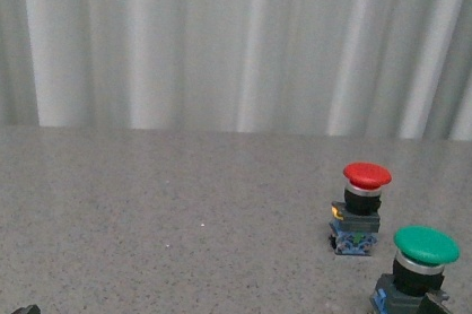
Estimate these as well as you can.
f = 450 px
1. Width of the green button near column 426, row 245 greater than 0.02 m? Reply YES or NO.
YES
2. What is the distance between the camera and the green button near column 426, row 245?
0.273 m
